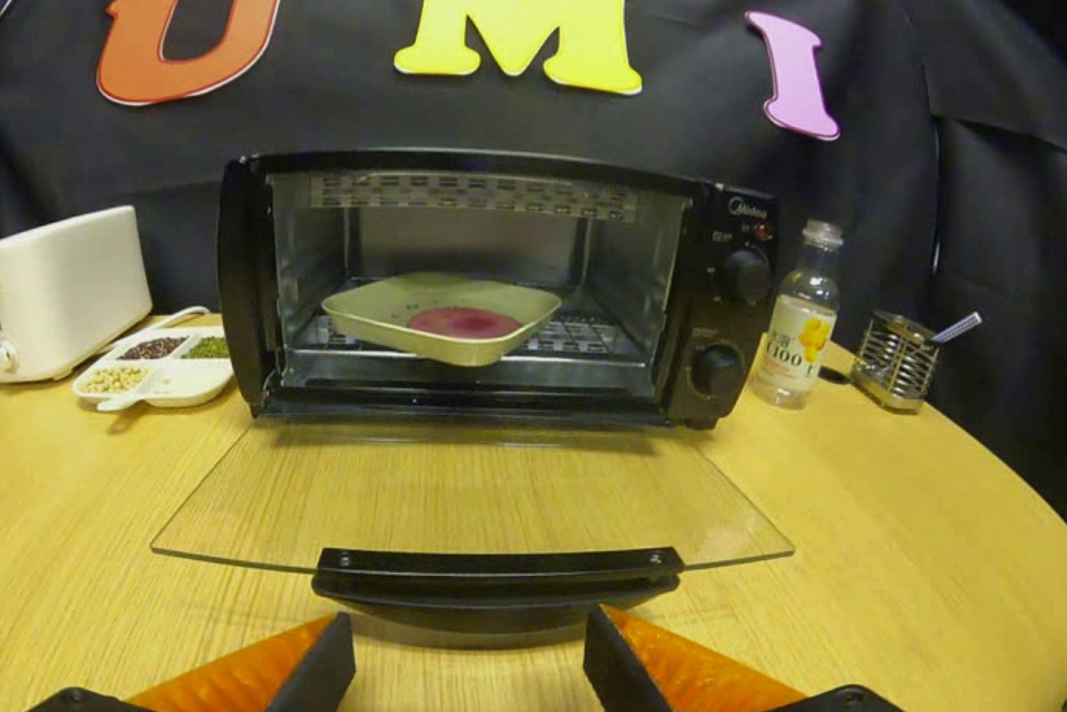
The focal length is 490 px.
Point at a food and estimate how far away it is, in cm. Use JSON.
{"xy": [446, 321], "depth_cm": 34.7}
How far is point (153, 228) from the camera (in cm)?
52.4
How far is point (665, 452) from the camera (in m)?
0.334
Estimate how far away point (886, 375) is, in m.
0.422
